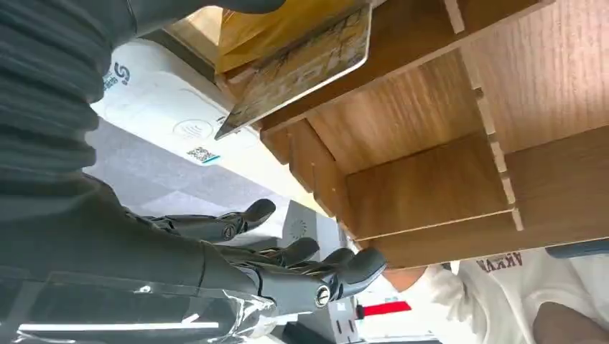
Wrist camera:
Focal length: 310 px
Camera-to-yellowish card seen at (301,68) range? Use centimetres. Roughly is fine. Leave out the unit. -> 11
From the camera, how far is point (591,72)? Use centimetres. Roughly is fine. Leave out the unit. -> 16
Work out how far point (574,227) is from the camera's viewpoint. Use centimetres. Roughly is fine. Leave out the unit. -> 17
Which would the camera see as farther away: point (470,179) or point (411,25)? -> point (470,179)
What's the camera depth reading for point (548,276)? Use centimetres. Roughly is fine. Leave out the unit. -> 61
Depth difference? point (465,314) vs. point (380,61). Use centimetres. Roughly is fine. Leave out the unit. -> 56
